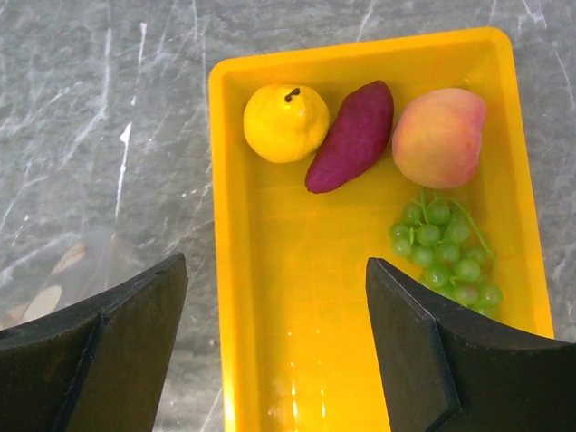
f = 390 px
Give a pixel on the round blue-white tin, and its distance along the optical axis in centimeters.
There isn't a round blue-white tin in this view.
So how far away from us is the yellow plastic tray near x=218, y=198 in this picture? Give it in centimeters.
32.1 cm, roughly.
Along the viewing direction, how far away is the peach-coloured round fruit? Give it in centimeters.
Somewhere near 29.5 cm.
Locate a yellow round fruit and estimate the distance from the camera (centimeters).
x=285, y=122, 30.8 cm
